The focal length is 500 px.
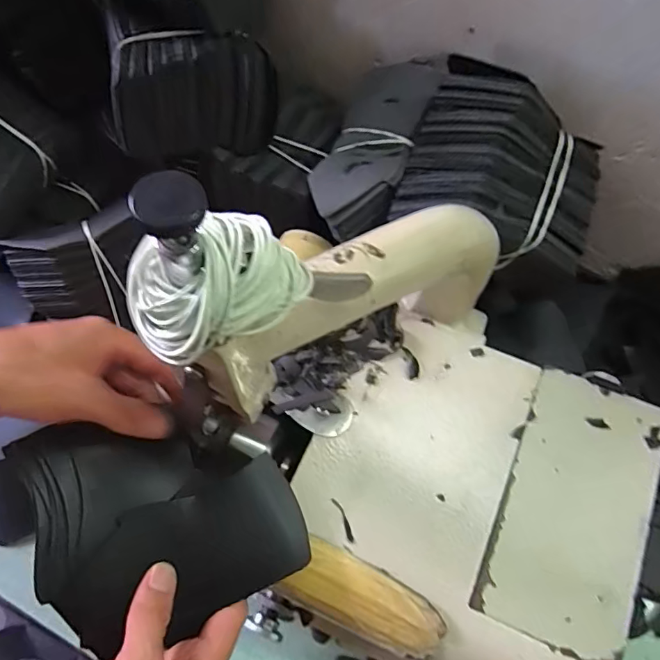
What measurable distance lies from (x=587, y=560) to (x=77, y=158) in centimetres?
55.2

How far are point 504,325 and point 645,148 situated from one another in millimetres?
171

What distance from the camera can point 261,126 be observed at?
1.462ft

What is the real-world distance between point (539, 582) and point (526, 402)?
0.395ft

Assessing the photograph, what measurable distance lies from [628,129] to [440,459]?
300 millimetres

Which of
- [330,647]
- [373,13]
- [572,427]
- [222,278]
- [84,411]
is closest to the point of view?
[222,278]

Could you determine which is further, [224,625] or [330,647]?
[330,647]

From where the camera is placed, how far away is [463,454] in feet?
1.132

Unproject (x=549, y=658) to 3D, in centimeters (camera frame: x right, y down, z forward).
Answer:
(12.9, 19.6, 28.9)

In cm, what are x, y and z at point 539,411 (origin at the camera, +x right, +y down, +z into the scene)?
(14.8, 6.0, 36.5)

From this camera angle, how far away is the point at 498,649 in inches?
11.41

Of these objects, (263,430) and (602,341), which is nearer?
(263,430)

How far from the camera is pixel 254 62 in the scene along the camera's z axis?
407mm

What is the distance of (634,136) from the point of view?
0.429 m

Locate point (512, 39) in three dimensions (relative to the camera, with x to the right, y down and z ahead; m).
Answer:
(0.134, -0.213, 0.408)

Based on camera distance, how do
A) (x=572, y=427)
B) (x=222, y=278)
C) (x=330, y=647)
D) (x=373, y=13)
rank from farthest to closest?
(x=373, y=13) → (x=330, y=647) → (x=572, y=427) → (x=222, y=278)

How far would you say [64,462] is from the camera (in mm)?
296

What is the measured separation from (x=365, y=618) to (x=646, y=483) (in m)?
0.209

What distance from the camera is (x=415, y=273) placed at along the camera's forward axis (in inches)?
11.38

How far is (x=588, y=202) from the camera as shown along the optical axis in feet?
1.344

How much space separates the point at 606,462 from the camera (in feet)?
1.150

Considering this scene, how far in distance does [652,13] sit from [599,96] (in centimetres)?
5.9

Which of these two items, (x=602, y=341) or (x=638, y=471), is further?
(x=602, y=341)
